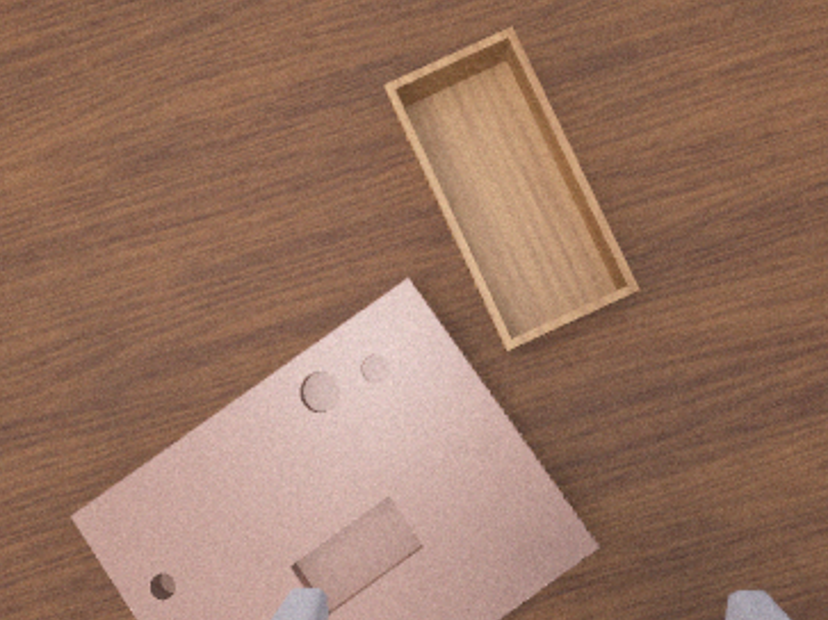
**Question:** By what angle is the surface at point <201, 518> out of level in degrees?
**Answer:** approx. 0 deg

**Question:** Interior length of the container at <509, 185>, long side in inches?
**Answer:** approx. 4 inches

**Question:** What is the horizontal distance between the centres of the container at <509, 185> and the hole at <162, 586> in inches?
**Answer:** approx. 7 inches

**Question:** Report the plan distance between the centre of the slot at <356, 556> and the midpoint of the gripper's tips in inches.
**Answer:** approx. 2 inches

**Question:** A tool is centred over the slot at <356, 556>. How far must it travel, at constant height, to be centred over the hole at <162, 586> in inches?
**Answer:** approx. 3 inches

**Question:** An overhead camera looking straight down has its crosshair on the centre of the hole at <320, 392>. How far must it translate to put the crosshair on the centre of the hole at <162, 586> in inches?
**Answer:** approx. 3 inches

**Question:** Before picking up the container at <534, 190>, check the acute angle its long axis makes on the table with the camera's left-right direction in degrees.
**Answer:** approx. 66 deg

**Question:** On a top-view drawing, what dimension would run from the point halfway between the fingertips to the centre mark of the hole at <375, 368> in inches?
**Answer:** approx. 2 inches

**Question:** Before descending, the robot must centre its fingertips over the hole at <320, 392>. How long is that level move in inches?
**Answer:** approx. 3 inches

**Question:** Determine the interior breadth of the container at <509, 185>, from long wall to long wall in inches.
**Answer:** approx. 2 inches

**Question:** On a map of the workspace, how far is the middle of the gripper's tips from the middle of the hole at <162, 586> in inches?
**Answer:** approx. 5 inches

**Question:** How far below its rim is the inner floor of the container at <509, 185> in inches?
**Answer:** approx. 1 inch

